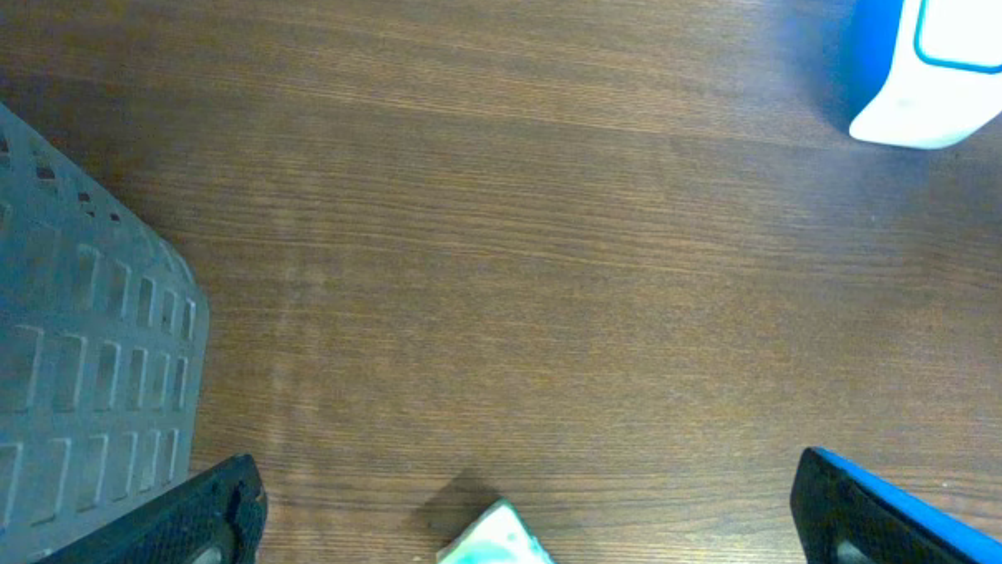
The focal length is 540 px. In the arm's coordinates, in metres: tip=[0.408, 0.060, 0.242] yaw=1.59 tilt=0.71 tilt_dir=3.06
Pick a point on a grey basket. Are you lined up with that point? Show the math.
Grey basket: pixel (105, 314)
Going straight down, the gripper lands at: (499, 442)
Offset right in the picture ≈ -0.163 m
Offset up in the picture ≈ 0.052 m
Picture right, in the arm's axes = (cos(yaw), sin(yaw)) = (cos(1.59), sin(1.59)) = (-0.019, 1.000)
Picture up, in the arm's axes = (-sin(yaw), cos(yaw)) = (-1.000, -0.019)
Move = offset right * picture right + offset up * picture up = -0.163 * (-0.019, 1.000) + 0.052 * (-1.000, -0.019) = (-0.049, -0.164) m
New position = tip + move = (0.408, 0.060) + (-0.049, -0.164) = (0.359, -0.104) m
Distance to move = sqrt((-0.049)^2 + (-0.164)^2) = 0.171 m
Lined up (within 0.02 m)? 0.171 >= 0.02, so no
